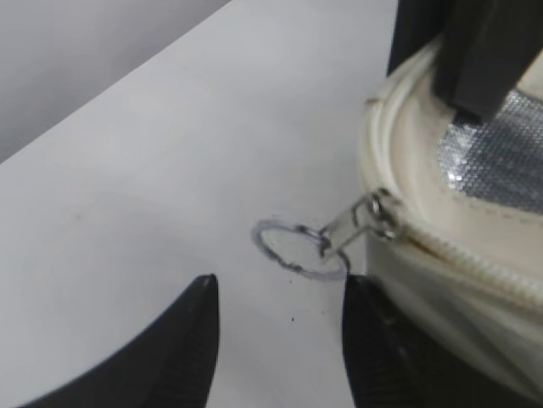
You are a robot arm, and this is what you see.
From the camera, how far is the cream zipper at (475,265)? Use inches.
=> 2.8 inches.
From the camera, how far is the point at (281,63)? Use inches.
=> 12.9 inches.
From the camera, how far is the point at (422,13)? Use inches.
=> 3.8 inches.
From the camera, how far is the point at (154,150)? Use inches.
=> 11.2 inches.
